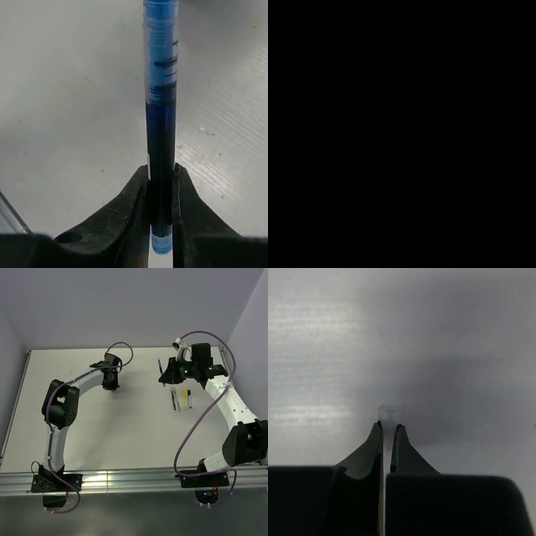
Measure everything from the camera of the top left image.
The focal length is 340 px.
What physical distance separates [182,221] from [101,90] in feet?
1.24

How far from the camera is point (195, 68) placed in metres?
0.38

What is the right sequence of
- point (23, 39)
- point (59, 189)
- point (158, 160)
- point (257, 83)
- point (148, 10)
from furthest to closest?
point (23, 39), point (59, 189), point (257, 83), point (158, 160), point (148, 10)

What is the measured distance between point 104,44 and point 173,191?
0.37m

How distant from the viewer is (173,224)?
0.282 ft

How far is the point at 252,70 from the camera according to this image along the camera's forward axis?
33.8 cm

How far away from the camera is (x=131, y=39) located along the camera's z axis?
42.8 centimetres

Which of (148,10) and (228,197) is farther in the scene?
(228,197)

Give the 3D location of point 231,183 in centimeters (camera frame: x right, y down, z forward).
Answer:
(10.2, 5.3, 34.7)

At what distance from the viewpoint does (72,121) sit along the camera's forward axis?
482 millimetres

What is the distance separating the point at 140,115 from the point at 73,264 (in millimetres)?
378

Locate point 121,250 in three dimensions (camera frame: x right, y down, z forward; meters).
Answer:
(-0.002, 0.022, 0.065)

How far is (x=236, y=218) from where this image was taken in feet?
1.12

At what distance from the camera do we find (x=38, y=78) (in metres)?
0.53

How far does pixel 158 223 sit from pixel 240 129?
24.1 centimetres

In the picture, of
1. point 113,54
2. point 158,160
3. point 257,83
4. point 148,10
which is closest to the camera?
point 148,10

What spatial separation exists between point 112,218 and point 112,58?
1.224 feet

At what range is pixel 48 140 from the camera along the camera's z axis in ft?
1.67

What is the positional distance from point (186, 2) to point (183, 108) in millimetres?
124

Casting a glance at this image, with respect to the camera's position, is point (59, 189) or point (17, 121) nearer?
point (59, 189)

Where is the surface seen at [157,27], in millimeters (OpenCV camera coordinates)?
(6, -27, 86)

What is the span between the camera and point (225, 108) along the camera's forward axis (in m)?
0.35

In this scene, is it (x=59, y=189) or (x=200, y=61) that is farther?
(x=59, y=189)
